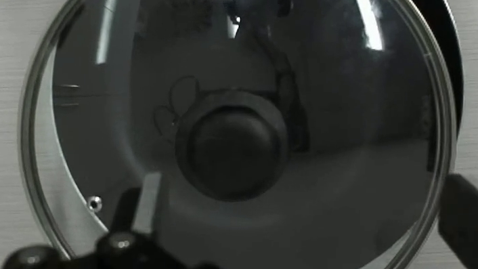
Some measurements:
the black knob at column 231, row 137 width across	5.5 centimeters
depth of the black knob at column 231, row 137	23.9 centimeters
